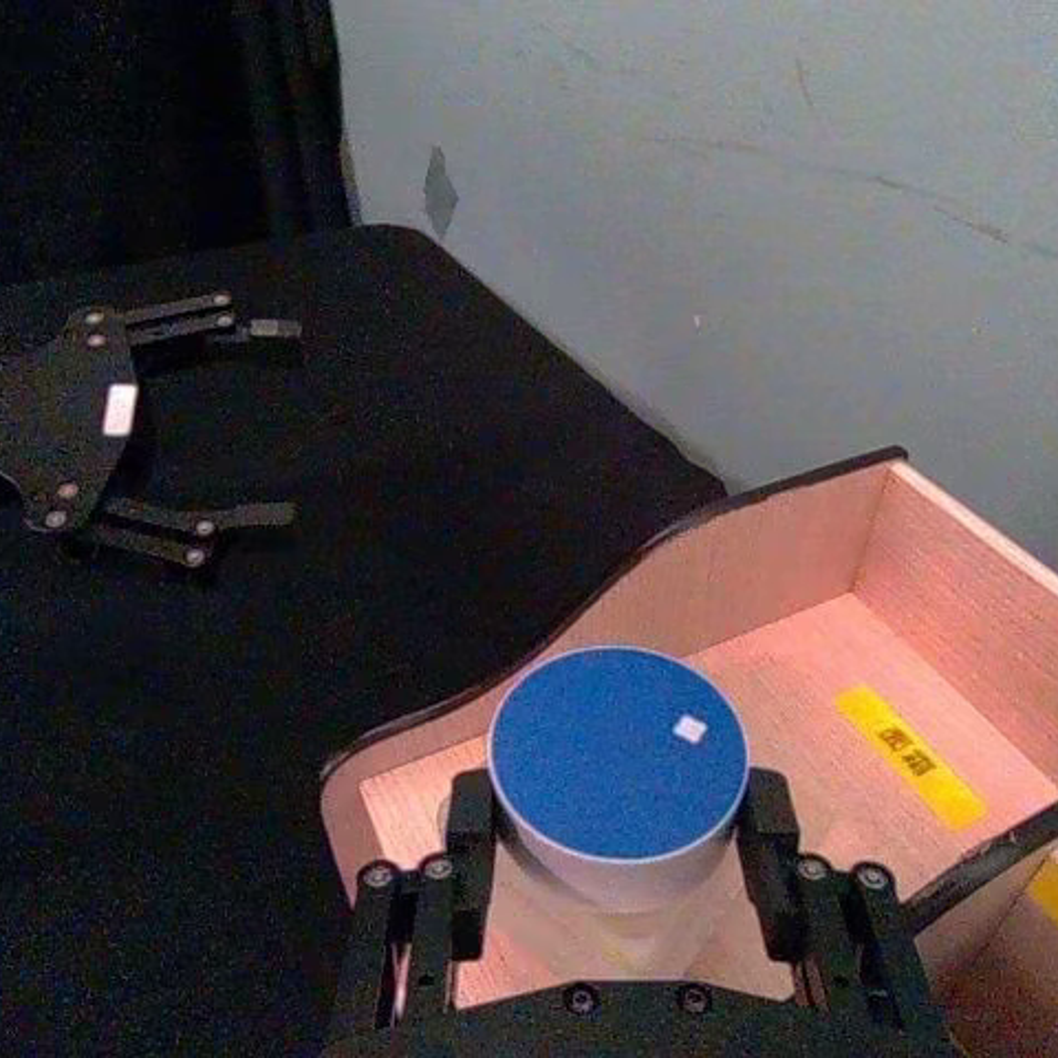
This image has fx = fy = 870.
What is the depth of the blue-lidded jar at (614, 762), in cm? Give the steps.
Physical span ≈ 4.7 cm
Opposite edges: (519, 679), (721, 856)
Apparent span = sqrt((721 - 519)^2 + (856 - 679)^2) = 269 px
Depth = focal length * physical span / apparent span = 870 * 4.7 / 269 = 15.2 cm
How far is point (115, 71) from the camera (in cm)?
72.2
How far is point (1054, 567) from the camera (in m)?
0.322
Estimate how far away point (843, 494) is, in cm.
25.9
